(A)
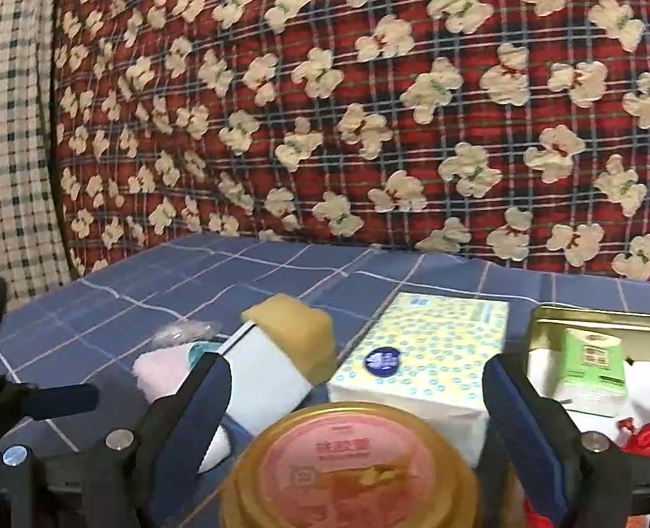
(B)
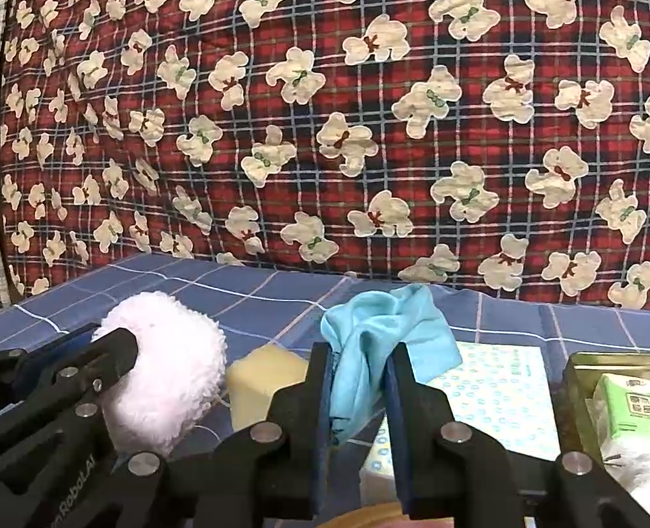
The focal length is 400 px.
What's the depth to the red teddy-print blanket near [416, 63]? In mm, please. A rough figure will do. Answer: roughly 384 mm
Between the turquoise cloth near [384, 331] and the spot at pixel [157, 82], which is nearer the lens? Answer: the turquoise cloth near [384, 331]
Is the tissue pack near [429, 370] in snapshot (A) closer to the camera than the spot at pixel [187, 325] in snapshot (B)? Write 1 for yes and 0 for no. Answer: 0
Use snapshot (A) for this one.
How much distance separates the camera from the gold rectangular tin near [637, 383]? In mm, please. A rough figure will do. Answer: roughly 224 mm
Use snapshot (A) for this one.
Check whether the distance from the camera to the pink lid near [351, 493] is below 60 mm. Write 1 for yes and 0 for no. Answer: 0
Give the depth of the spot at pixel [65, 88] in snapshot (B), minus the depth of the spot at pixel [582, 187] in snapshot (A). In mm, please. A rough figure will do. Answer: 211 mm
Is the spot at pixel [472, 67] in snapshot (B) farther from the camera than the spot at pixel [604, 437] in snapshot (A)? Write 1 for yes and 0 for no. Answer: 1
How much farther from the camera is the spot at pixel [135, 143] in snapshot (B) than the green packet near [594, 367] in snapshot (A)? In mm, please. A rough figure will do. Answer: 331 mm
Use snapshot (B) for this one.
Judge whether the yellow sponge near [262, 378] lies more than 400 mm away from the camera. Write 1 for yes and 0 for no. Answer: 0
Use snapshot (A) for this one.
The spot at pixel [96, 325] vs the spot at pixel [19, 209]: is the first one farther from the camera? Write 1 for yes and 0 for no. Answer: 0
